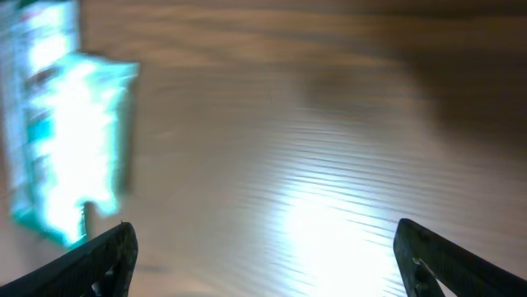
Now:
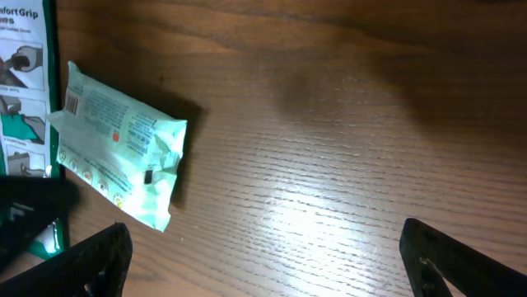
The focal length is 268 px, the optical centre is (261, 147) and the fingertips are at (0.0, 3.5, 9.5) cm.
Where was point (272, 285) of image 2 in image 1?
[268, 283]
